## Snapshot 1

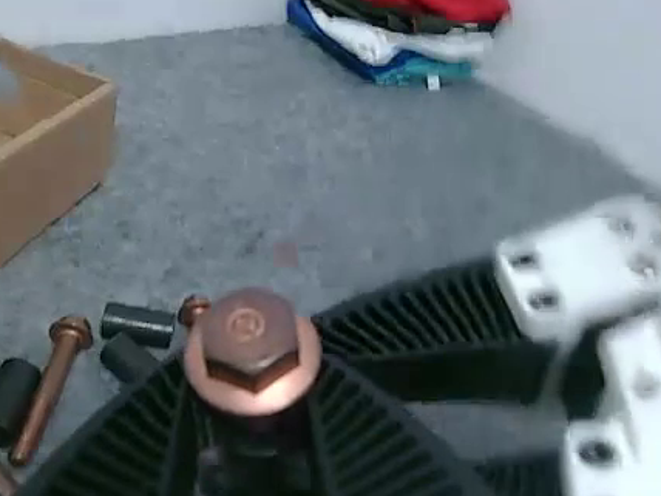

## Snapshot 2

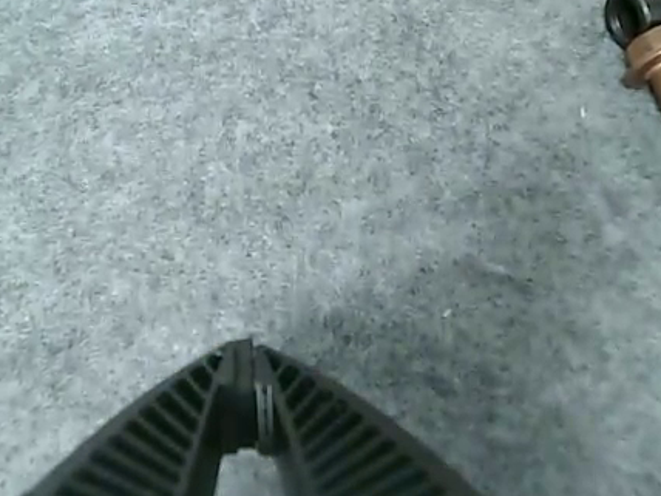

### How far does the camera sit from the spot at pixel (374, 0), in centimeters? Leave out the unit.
21.6

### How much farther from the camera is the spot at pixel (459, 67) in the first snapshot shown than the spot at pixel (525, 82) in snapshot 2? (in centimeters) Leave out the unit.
52.0

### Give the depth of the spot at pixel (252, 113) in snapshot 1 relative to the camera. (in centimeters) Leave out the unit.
55.8

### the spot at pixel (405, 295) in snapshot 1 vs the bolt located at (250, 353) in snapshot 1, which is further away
spot at pixel (405, 295) in snapshot 1

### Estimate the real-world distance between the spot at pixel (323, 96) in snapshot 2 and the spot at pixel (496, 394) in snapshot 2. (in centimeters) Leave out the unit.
9.5

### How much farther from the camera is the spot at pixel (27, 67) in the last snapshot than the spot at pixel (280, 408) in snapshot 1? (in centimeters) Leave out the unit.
9.9

